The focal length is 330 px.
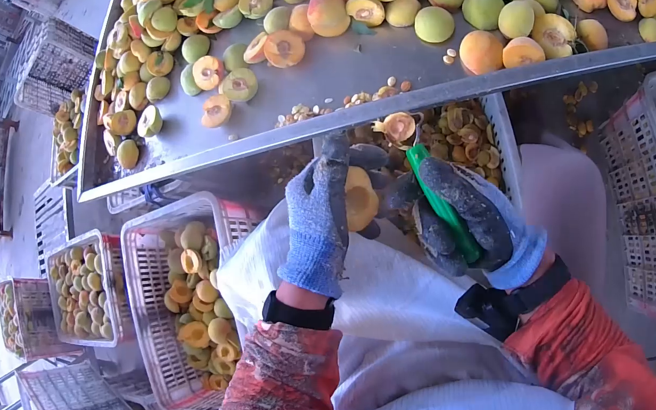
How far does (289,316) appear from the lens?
27.6cm

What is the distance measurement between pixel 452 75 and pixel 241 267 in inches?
15.77

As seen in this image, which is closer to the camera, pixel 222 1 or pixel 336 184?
pixel 336 184

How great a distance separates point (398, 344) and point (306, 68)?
433mm

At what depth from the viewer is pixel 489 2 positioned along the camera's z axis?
0.35 meters

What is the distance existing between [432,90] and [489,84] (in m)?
0.07

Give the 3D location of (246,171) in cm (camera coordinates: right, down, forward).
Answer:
(-23.6, -9.6, 92.4)

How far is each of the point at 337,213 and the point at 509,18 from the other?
1.138ft

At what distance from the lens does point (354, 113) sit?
38.8 cm

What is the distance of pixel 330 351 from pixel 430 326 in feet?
0.38

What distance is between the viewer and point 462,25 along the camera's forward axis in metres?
0.40

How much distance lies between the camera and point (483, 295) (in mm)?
282

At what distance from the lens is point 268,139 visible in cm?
44.3

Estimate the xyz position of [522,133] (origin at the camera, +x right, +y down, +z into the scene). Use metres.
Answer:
(0.475, -0.159, 0.677)

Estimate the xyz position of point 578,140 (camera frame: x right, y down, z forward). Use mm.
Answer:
(654, -143, 652)

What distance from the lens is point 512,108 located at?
2.243 feet

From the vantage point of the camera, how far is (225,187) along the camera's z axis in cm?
92.4

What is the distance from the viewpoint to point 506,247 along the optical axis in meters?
0.24

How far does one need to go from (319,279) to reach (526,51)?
1.199 ft
